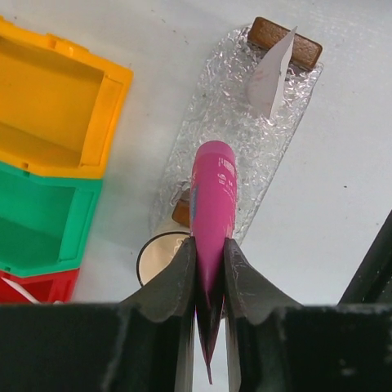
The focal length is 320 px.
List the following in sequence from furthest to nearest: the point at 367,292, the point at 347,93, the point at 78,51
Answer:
the point at 367,292, the point at 347,93, the point at 78,51

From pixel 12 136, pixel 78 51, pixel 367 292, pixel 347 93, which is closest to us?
pixel 78 51

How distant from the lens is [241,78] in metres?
0.335

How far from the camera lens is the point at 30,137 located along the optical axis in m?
0.370

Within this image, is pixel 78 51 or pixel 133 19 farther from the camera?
pixel 133 19

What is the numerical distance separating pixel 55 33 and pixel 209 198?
0.999 feet

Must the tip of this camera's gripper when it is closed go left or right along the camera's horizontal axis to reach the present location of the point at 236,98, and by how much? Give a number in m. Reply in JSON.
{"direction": "right", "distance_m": 0.036}

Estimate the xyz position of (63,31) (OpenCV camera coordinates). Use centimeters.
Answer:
(-14.1, -17.5, 34.8)

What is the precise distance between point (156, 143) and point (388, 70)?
0.259 metres

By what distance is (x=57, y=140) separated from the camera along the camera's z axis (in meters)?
0.379

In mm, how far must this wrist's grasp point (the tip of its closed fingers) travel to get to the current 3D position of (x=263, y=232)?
250

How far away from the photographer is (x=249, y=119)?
345mm

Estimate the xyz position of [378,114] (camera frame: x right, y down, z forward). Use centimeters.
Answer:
(19.5, -8.7, 32.9)

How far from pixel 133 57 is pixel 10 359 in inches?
14.09

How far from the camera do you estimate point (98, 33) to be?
0.344 metres

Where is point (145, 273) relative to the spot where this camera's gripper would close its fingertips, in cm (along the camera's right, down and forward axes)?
(-5.9, 6.0, 17.8)

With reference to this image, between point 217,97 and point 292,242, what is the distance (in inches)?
7.59

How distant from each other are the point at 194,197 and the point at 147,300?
0.092 m

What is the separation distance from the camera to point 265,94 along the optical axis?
0.195m

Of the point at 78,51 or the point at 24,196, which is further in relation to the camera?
the point at 24,196

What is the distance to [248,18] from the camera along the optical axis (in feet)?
1.048

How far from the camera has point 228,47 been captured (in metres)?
0.329

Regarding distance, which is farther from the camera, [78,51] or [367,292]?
[367,292]

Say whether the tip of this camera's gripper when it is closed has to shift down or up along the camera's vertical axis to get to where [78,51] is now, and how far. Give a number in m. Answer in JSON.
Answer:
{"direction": "up", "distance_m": 0.144}

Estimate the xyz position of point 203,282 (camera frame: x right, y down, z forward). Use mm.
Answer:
(3, 31, 114)

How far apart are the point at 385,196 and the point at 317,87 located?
0.149 meters

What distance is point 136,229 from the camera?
16.03 inches
